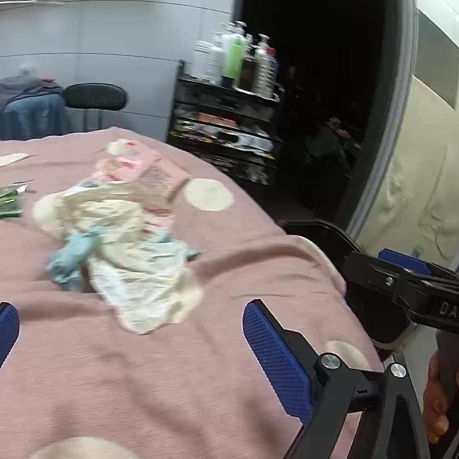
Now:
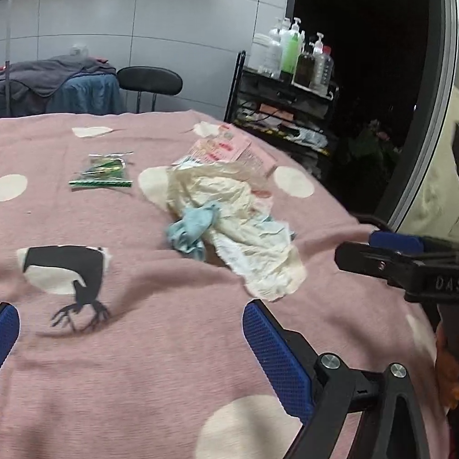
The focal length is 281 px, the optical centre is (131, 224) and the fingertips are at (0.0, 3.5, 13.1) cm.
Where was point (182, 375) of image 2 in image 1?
[18, 407]
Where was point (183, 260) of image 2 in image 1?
[46, 292]
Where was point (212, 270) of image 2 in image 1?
[74, 302]
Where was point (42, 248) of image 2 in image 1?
out of view
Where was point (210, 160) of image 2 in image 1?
[108, 182]
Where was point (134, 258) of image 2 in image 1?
[0, 291]
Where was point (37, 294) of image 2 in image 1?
out of view
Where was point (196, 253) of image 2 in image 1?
[71, 282]
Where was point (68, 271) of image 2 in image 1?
out of view
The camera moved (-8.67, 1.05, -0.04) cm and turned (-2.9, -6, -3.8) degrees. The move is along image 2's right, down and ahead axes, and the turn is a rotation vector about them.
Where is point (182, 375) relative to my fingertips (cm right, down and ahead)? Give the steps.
In image 1: (18, 407)
Lens distortion: too large to triangulate
Estimated depth ~ 14.0 cm
Right of the camera ~ 2.9 cm
Down from the camera ~ 8.5 cm
From the fingertips = (right, down, depth) - fingertips = (2.9, 8.5, 14.0) - (0.0, 3.5, 13.1) = (2.9, 5.0, 0.9) cm
Would the fingertips close on that exact spot? no
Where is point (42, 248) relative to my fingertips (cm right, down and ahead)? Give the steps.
In image 1: out of view, so can't triangulate
Estimated depth ~ 19.4 cm
Right of the camera ~ -6.4 cm
Down from the camera ~ 1.7 cm
From the fingertips = (right, down, depth) - fingertips = (-6.4, 1.7, 19.4) - (0.0, 3.5, 13.1) = (-6.4, -1.8, 6.3) cm
Would the fingertips close on that exact spot? no
